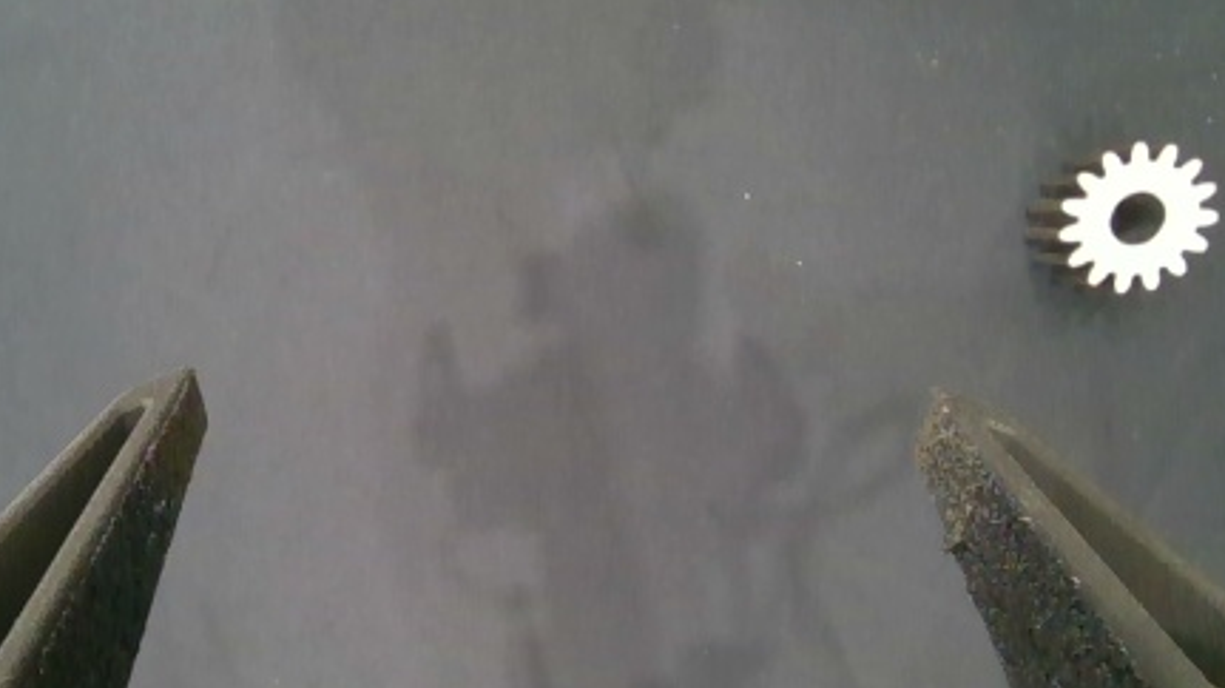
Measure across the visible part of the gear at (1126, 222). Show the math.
True size ≈ 4.0 cm
Opposite edges: (1095, 165), (1159, 282)
Apparent size = √((1159 − 1095)² + (282 − 165)²) = 133 px
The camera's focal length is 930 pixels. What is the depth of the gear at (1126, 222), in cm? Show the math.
Distance from the camera = focal length × true size ÷ apparent size = 930 × 4.0 ÷ 133 = 28.0 cm
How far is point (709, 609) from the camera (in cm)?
34.1
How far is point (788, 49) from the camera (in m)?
0.293
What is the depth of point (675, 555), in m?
0.338
